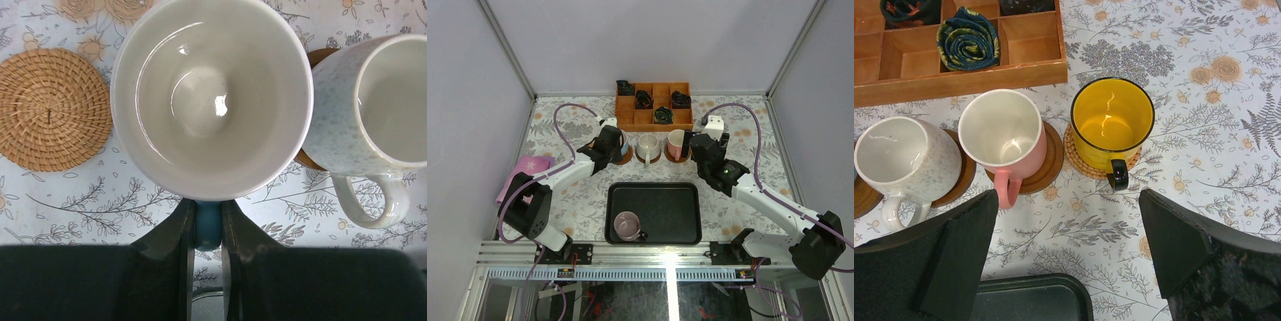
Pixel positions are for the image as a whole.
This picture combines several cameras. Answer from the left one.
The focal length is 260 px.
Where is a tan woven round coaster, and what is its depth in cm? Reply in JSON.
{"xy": [53, 108], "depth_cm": 20.6}
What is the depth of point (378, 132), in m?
0.208
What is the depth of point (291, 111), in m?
0.115
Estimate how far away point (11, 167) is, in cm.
21.0
